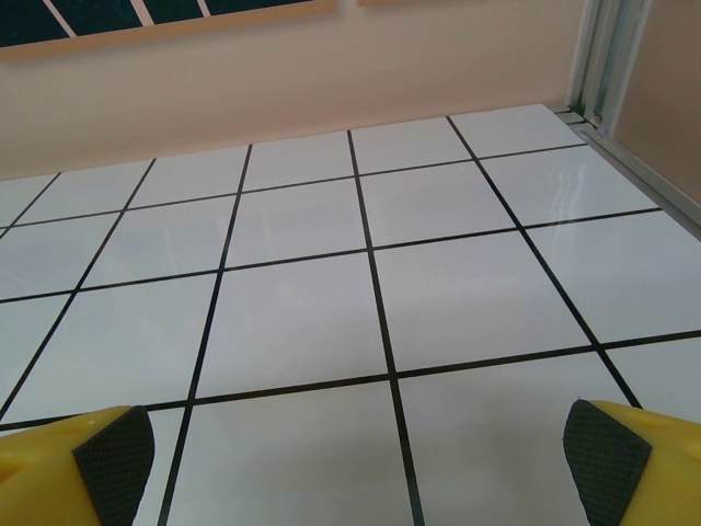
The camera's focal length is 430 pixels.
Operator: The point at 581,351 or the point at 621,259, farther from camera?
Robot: The point at 621,259
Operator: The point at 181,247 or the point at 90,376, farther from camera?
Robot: The point at 181,247
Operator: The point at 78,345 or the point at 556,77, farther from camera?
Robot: The point at 556,77
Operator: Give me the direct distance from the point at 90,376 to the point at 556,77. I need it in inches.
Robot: 19 inches
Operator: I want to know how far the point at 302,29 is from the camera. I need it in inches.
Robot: 16 inches
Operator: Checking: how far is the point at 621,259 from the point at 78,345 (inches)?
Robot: 13 inches
